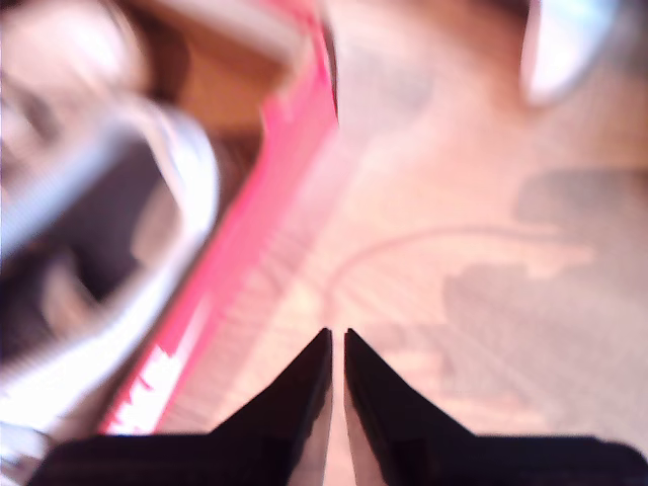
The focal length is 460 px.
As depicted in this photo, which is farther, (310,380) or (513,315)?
(513,315)

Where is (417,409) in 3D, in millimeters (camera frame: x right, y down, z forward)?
(16, 31, 86)

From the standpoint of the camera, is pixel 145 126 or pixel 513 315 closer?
pixel 145 126

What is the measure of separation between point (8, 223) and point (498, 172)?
0.233 meters

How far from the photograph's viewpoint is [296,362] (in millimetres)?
106

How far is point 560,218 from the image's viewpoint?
0.804 ft

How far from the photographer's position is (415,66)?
0.866ft

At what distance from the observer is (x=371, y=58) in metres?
0.267

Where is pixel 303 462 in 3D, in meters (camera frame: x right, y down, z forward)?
(-0.005, 0.039, 0.083)

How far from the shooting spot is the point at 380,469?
0.266ft

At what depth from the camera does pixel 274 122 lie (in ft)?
0.554

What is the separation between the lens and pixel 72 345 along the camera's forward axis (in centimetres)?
16.2

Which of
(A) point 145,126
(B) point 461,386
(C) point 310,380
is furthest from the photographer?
(B) point 461,386

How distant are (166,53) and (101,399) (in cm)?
19.4

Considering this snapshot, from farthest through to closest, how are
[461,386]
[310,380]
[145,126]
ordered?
[461,386] > [145,126] > [310,380]

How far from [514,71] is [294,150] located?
14.2 centimetres

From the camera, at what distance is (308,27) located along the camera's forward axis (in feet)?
0.507

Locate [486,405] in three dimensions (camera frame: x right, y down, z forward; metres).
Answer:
(0.079, 0.083, 0.235)

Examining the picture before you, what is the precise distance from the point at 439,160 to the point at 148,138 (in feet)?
0.502

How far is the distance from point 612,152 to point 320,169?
0.515ft

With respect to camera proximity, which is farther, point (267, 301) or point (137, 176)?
point (267, 301)

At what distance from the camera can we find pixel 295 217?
10.11 inches
